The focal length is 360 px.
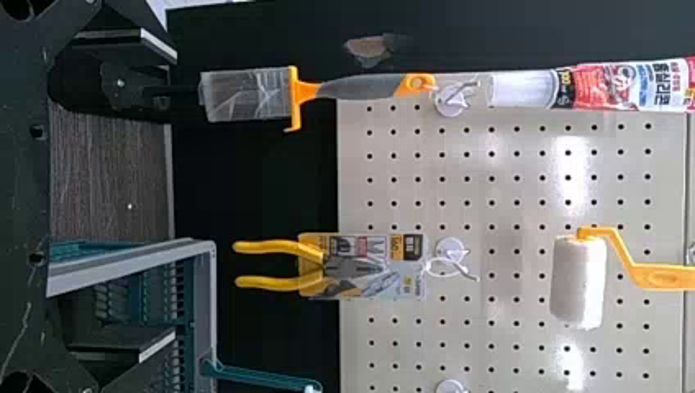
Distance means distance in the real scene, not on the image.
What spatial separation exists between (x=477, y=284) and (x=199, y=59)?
49.9 cm

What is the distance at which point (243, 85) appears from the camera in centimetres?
36.2

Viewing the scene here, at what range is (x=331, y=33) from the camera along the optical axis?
0.50 metres

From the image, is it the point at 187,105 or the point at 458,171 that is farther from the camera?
the point at 187,105

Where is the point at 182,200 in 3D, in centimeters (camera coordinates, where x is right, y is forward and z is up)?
(-24.8, 53.2, -0.8)

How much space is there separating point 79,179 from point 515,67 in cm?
54.1

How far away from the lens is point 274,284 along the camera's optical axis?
1.249 feet

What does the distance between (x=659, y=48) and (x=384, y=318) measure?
48.6 centimetres

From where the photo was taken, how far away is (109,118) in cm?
42.2

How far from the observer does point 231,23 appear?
0.52 metres

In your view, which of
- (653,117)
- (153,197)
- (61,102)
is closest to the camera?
(61,102)

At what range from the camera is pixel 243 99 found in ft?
1.20

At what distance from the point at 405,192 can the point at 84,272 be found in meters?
0.32

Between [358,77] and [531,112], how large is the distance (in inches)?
8.54

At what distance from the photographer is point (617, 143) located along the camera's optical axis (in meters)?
0.41

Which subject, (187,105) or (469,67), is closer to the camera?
(469,67)

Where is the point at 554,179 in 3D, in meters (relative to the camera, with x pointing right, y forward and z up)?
(0.244, 0.416, 0.019)

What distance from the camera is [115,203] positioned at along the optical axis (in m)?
0.43

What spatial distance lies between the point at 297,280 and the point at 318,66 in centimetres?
30.2

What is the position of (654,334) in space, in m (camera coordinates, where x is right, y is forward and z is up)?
(0.356, 0.408, -0.163)

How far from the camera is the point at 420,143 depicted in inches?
17.00

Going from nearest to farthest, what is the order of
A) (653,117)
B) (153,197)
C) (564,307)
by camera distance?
(564,307) → (653,117) → (153,197)
